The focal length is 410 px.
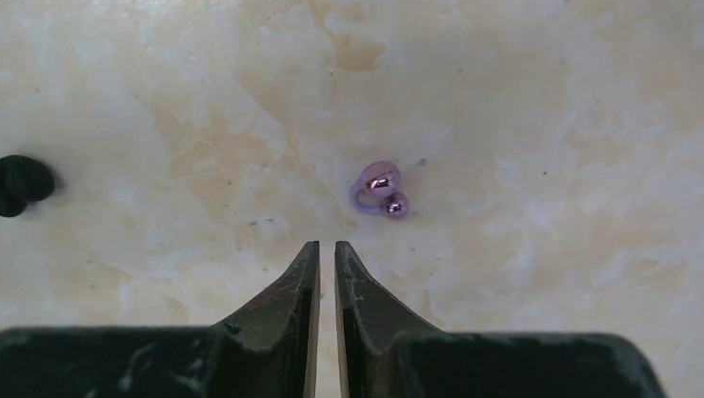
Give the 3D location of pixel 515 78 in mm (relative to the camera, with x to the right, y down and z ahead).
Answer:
(75, -55, 189)

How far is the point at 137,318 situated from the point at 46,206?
0.219 feet

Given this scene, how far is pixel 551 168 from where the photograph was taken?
0.208 meters

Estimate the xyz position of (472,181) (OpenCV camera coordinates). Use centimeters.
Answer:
(5.8, -0.9, 20.3)

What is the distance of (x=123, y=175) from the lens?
17.4cm

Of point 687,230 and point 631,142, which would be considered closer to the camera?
point 631,142

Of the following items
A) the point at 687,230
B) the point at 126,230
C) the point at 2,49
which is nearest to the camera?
the point at 2,49

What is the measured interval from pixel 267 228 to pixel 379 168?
0.060m

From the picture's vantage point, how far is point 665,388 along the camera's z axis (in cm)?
3.3

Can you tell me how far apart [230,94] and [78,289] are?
0.117m

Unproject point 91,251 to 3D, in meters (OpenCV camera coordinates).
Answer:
(-0.118, 0.024, 0.182)

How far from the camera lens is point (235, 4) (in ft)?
0.523

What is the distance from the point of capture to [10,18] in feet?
0.484

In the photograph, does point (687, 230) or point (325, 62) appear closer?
point (325, 62)

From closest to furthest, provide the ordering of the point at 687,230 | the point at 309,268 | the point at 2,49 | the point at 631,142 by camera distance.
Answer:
1. the point at 309,268
2. the point at 2,49
3. the point at 631,142
4. the point at 687,230

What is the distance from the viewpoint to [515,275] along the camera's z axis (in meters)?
0.227

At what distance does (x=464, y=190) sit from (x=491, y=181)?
0.014 meters

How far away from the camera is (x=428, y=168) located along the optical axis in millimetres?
197

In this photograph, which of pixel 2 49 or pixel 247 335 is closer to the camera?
pixel 247 335

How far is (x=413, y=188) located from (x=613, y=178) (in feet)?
0.353

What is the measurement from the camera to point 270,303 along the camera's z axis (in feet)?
0.295

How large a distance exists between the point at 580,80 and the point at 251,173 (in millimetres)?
159

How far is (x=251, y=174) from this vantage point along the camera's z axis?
18.3 centimetres
